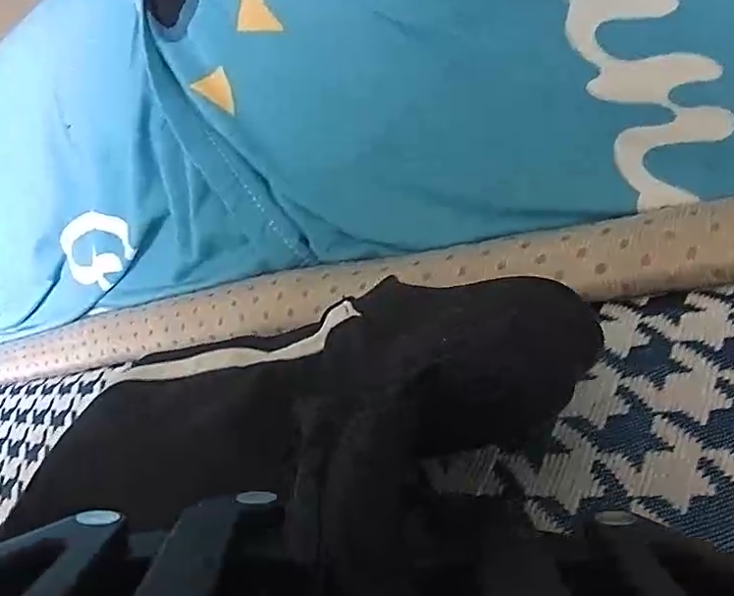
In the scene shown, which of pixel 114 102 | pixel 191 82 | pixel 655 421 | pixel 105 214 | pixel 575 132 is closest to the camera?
pixel 655 421

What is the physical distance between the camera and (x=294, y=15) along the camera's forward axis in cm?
23.5

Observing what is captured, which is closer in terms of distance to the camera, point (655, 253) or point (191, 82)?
point (655, 253)

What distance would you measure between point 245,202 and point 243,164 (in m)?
0.01

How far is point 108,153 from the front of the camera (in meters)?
0.32

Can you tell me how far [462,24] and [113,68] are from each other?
16.3 centimetres

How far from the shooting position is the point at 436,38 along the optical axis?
21.3 cm

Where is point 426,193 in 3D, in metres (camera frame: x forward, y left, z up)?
(0.238, -0.019, 0.034)

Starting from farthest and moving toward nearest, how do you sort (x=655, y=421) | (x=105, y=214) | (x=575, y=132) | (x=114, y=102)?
(x=105, y=214) > (x=114, y=102) > (x=575, y=132) > (x=655, y=421)

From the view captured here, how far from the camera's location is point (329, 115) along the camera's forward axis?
244 millimetres

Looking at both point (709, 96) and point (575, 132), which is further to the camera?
point (575, 132)

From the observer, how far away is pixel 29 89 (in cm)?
34.1

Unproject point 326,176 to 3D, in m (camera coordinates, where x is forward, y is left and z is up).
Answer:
(0.254, 0.014, 0.043)

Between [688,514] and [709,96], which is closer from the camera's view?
[688,514]

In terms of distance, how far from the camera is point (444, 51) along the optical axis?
0.21 m

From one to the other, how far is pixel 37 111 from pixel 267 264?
16.1 centimetres

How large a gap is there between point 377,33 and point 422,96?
0.03 metres

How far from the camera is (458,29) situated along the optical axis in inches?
8.18

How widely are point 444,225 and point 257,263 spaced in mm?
89

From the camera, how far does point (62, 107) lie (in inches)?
12.84

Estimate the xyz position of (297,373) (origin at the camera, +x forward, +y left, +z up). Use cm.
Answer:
(17.1, 1.6, -1.8)

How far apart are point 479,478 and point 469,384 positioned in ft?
0.07

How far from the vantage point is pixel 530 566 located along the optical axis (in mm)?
77
